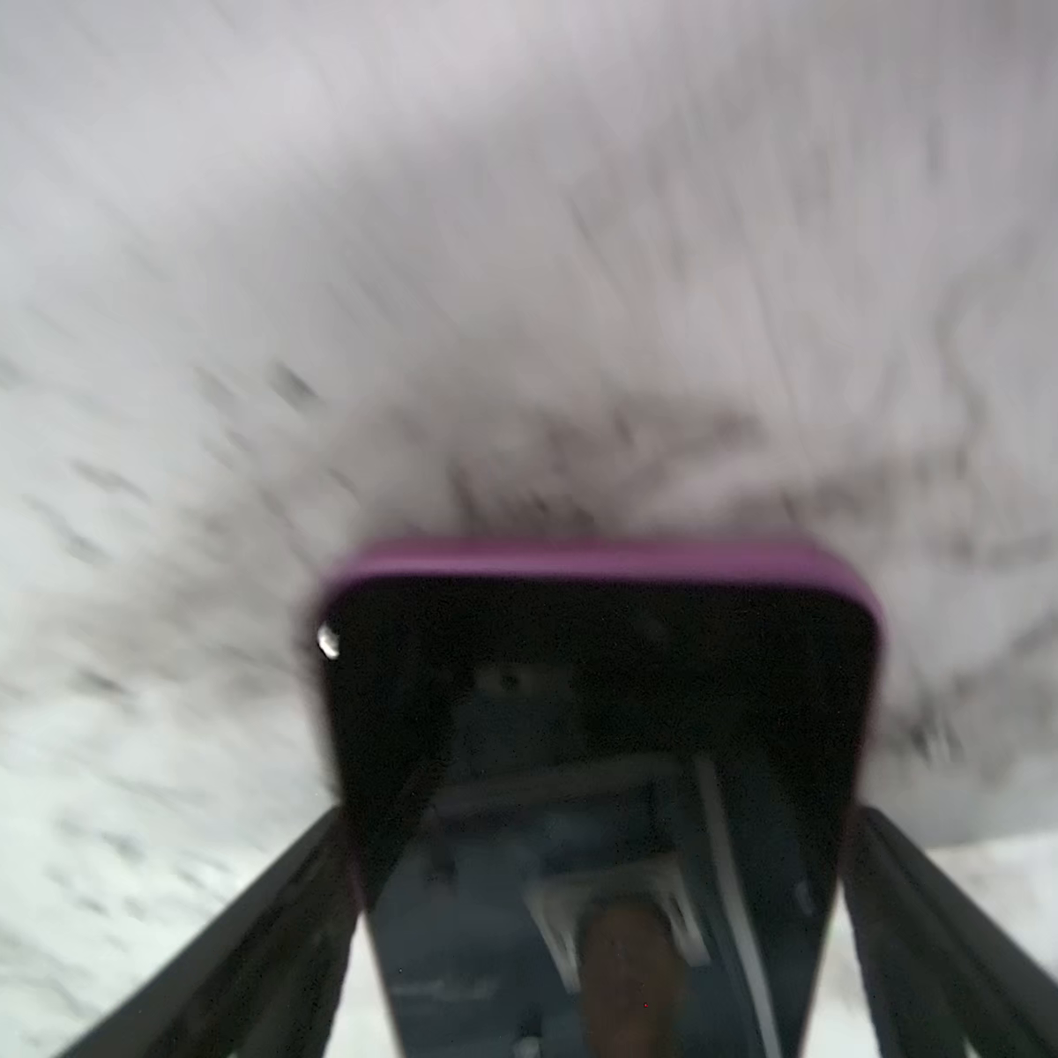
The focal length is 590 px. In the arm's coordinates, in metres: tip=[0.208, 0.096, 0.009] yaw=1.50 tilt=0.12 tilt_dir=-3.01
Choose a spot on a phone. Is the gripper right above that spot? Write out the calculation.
Phone: at (599, 697)
Spot straight below the gripper: (598, 847)
Offset right in the picture ≈ 0.001 m
Offset up in the picture ≈ 0.029 m
Picture right, in the arm's axes = (cos(yaw), sin(yaw)) = (cos(1.50), sin(1.50)) = (0.071, 0.997)
Picture up, in the arm's axes = (-sin(yaw), cos(yaw)) = (-0.997, 0.071)
Move = offset right × picture right + offset up × picture up = 0.001 × (0.071, 0.997) + 0.029 × (-0.997, 0.071) = (-0.029, 0.003) m
New position = tip + move = (0.208, 0.096) + (-0.029, 0.003) = (0.179, 0.099) m
Length of the move = √((-0.029)² + 0.003²) = 0.029 m
Lined up (within 0.02 m)? 0.029 ≥ 0.02, so no
